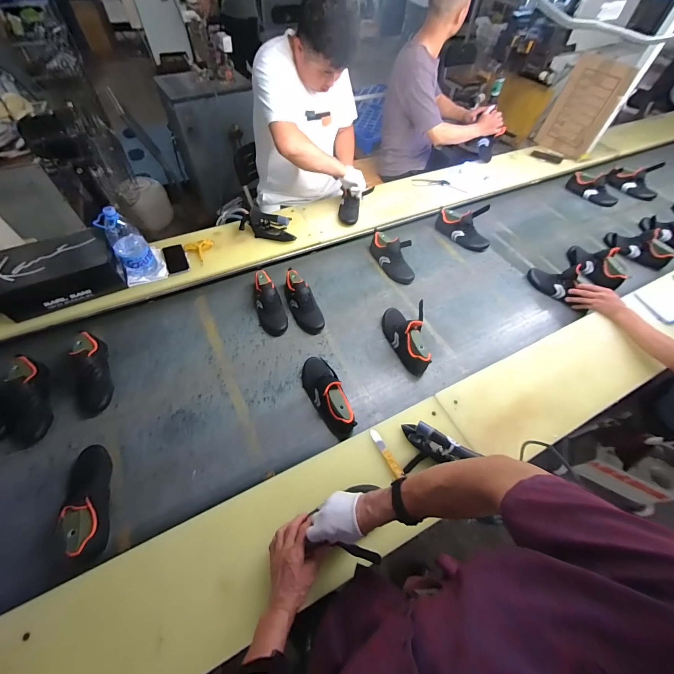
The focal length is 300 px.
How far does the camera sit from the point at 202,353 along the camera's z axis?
3.303ft

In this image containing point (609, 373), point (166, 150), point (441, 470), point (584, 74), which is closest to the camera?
point (441, 470)

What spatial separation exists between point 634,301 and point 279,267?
1.439 m

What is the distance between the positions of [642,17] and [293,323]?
2.558 m

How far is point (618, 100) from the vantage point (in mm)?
1610

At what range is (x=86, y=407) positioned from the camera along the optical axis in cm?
86.7

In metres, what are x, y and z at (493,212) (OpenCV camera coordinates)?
(0.806, -0.641, 1.563)

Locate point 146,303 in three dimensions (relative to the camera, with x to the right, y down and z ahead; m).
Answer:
(-0.700, -0.124, 1.115)

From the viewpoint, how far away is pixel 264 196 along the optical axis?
4.548ft

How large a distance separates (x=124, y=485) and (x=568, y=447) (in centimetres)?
193.4

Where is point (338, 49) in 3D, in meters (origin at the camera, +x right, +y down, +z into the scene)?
(0.006, -0.933, 0.984)

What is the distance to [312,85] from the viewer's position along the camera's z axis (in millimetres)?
1111

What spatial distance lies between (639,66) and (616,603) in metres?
2.432

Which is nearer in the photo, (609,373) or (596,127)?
(609,373)

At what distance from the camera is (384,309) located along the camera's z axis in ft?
3.792

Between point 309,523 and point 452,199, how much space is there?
1.515m

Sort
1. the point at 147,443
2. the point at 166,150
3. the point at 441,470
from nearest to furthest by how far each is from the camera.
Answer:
the point at 441,470
the point at 147,443
the point at 166,150

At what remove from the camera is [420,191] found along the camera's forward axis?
4.983 feet

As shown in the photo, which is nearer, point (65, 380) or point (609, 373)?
point (65, 380)

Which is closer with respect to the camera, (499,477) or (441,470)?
(499,477)

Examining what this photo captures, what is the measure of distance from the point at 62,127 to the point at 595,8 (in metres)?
2.696

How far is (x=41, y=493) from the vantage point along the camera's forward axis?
0.773 meters

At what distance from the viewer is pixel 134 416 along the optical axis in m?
0.870
